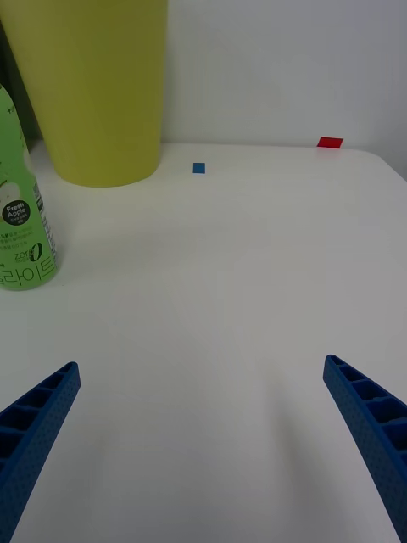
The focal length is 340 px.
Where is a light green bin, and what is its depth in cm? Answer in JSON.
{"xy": [94, 85], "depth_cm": 37.0}
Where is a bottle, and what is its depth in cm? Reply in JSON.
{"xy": [24, 222], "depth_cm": 26.8}
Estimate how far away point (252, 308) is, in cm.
30.5
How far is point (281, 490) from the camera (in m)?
0.195
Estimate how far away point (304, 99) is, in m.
0.555
